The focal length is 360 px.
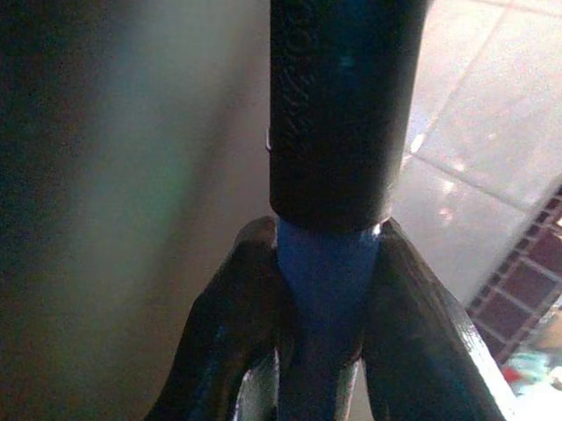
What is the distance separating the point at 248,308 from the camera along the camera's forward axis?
6.3cm

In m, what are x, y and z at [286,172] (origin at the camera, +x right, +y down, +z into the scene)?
(0.001, -0.006, 0.062)

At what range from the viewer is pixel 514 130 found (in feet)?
1.604

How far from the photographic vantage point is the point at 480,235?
19.45 inches

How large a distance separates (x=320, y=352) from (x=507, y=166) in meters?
0.516

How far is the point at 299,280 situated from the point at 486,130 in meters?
0.539

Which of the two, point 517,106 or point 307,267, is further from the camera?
point 517,106

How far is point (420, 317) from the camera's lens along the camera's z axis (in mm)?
62

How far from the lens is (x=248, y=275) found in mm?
68

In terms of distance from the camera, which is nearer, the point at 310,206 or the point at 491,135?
the point at 310,206

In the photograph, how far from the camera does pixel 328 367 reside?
0.079 m

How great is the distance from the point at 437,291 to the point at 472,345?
0.40 inches

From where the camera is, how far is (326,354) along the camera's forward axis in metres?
0.077

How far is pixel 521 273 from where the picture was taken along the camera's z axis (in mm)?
466

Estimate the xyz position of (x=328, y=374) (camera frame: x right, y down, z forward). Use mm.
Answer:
(11, 39, 80)

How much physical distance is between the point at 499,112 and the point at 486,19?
0.141m

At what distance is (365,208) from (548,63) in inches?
22.71

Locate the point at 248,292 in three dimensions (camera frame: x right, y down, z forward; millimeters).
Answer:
(-6, 16, 65)

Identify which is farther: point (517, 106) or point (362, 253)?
point (517, 106)

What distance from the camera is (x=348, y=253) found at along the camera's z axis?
65mm
